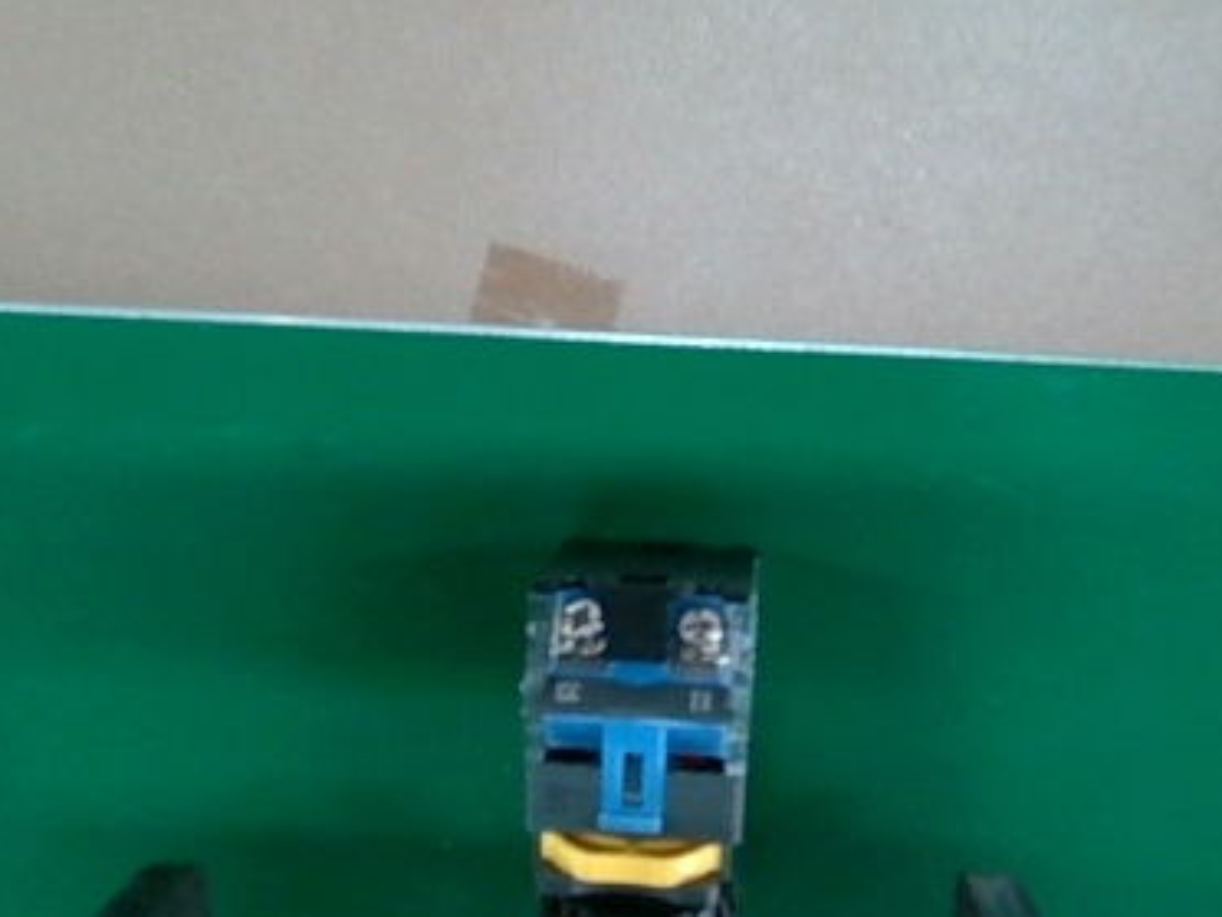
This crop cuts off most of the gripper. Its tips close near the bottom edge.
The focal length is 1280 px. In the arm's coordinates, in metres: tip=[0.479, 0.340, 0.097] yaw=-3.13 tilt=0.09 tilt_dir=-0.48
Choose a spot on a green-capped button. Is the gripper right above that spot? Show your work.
Green-capped button: at (635, 833)
Going straight down, the gripper lands at: (591, 905)
Error right in the picture ≈ 0.006 m
Error up in the picture ≈ 0.012 m
Picture right, in the arm's axes = (cos(yaw), sin(yaw)) = (cos(-3.13), sin(-3.13)) = (-1.000, -0.012)
Picture up, in the arm's axes = (-sin(yaw), cos(yaw)) = (0.012, -1.000)
Move = error right × picture right + error up × picture up = 0.006 × (-1.000, -0.012) + 0.012 × (0.012, -1.000) = (-0.006, -0.012) m
Goal = tip + move = (0.479, 0.340) + (-0.006, -0.012) = (0.473, 0.328) m
Distance to move = √((-0.006)² + (-0.012)²) = 0.013 m
Lined up (within 0.02 m)? 0.013 < 0.02, so yes
